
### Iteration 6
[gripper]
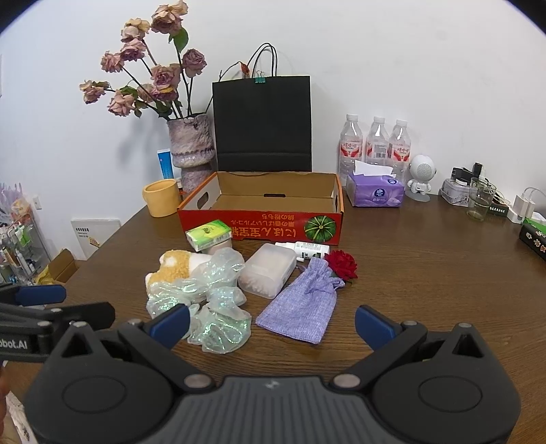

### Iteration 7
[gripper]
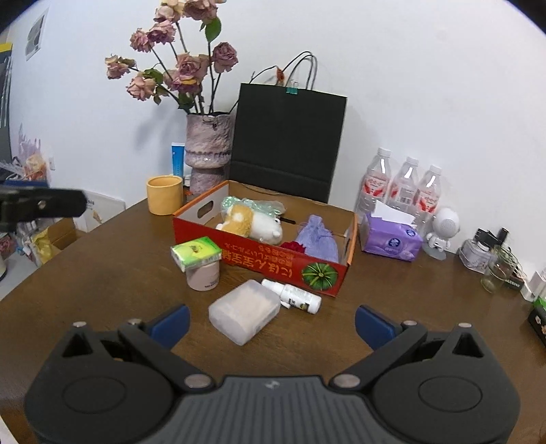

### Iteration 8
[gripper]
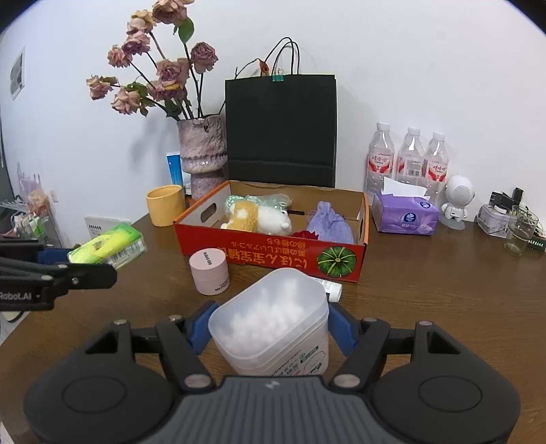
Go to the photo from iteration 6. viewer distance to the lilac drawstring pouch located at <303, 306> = 14 inches
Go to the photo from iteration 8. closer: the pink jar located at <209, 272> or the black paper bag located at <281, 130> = The pink jar
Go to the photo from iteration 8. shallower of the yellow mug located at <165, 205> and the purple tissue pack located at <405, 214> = The purple tissue pack
